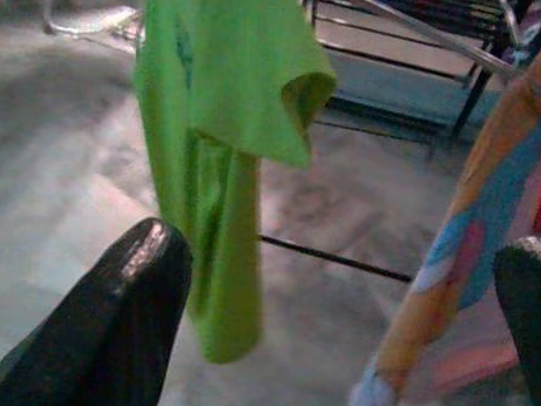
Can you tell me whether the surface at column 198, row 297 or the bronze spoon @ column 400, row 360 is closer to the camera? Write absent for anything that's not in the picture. absent
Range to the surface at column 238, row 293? About 566 mm.
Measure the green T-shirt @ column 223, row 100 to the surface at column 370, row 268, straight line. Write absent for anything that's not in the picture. About 754 mm.
